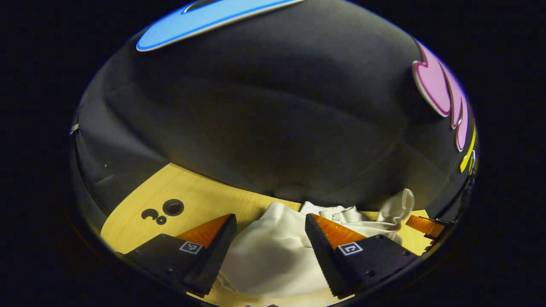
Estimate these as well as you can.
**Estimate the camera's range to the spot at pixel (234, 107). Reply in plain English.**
About 131 mm from the camera.

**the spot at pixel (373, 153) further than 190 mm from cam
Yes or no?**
no

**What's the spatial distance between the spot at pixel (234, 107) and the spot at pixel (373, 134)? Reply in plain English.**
Estimated: 155 mm.

